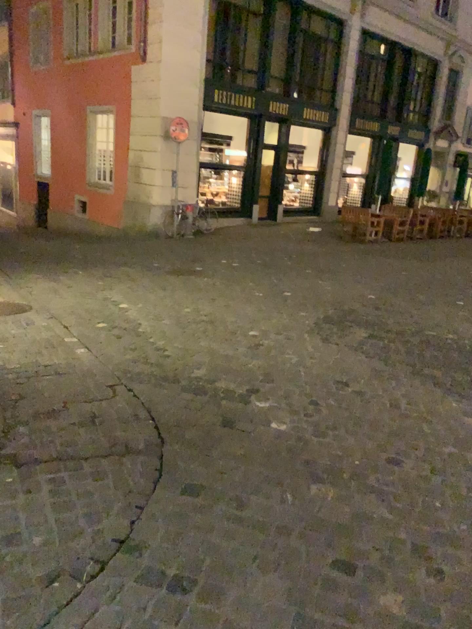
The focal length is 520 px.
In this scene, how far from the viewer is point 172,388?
132 inches

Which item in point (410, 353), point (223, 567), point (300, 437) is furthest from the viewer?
point (410, 353)

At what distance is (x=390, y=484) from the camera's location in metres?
2.39

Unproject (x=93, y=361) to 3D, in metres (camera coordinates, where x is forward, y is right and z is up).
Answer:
(3.72, -1.01, -0.38)

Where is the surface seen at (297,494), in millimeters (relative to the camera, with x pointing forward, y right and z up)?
(2264, 270, -808)

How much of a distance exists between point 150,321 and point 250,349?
1.11m

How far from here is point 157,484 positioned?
7.44ft

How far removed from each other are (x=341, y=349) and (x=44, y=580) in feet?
10.2

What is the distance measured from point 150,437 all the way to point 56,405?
2.04ft

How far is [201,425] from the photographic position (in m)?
2.85

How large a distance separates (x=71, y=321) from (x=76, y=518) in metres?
2.88

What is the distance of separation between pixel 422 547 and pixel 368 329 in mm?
3120

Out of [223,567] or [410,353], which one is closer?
[223,567]

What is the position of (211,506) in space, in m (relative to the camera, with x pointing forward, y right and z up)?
(2.14, -0.10, -0.81)

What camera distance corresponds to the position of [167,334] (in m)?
4.51

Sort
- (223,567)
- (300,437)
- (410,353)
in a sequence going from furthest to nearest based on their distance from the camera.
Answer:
1. (410,353)
2. (300,437)
3. (223,567)

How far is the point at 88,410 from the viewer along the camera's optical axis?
2896mm

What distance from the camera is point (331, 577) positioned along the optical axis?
5.87ft

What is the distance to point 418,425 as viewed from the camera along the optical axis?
9.87ft

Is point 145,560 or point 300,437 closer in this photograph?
point 145,560

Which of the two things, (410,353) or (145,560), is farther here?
(410,353)

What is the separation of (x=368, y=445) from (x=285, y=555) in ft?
3.37

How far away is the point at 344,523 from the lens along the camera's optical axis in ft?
6.84
